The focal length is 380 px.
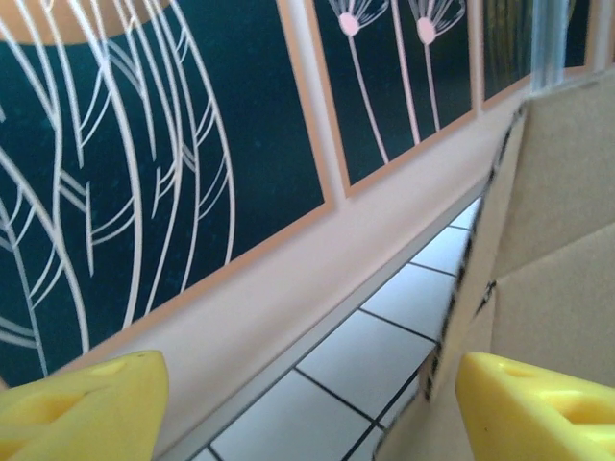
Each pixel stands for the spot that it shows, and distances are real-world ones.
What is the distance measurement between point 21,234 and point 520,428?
280 millimetres

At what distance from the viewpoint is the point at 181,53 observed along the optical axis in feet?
0.93

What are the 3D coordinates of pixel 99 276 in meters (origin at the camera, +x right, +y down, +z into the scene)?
(-0.150, 0.032, 0.275)

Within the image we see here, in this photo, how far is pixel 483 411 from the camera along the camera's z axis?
82 mm

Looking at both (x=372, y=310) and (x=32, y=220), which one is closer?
(x=32, y=220)

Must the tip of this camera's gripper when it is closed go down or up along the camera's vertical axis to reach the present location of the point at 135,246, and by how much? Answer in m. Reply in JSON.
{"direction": "up", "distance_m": 0.024}

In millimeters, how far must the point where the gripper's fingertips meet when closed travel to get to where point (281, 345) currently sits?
314

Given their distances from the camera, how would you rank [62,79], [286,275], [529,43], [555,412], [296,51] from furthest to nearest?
[529,43] > [286,275] > [296,51] > [62,79] > [555,412]

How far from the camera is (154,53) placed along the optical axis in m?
0.27

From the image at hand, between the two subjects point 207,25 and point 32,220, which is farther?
point 207,25

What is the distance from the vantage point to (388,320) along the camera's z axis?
39.4cm

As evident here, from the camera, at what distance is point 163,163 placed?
0.29m

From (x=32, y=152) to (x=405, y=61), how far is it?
15.98 inches

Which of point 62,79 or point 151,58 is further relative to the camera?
point 151,58

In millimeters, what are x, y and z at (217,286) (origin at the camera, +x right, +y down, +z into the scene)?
(-79, 49, 343)

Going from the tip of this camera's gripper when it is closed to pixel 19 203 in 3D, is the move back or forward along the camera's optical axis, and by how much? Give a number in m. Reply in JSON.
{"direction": "forward", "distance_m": 0.142}

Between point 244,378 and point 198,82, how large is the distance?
0.27 m

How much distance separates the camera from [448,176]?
58.3 cm

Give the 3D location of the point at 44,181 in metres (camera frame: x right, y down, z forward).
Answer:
(-0.168, -0.033, 0.242)

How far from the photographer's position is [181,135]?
296 mm

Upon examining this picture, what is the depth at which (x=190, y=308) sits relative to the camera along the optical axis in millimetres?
328

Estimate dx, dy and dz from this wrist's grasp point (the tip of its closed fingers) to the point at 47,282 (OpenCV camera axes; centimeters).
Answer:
(-17.5, 0.0, 16.0)

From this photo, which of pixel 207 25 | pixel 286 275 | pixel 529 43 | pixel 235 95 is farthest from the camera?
pixel 529 43

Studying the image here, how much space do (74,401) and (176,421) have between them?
0.999 ft

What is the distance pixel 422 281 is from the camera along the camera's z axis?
1.426 feet

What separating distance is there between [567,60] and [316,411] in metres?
0.80

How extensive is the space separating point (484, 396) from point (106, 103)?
277 mm
